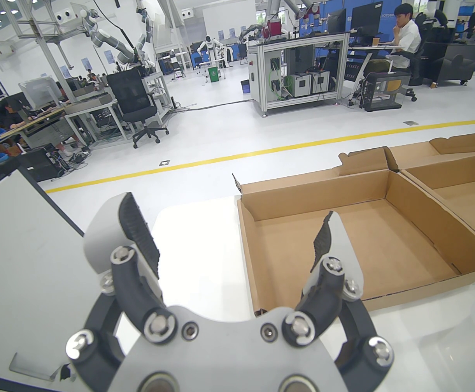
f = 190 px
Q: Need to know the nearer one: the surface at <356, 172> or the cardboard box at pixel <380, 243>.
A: the cardboard box at pixel <380, 243>
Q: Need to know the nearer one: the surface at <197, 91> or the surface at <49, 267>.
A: the surface at <49, 267>
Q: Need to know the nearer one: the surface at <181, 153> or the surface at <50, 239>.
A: the surface at <50, 239>
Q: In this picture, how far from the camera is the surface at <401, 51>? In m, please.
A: ~2.39 metres
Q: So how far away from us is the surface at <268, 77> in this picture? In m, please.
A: ~2.76 metres
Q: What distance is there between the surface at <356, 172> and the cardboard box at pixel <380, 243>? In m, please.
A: ~0.20 metres
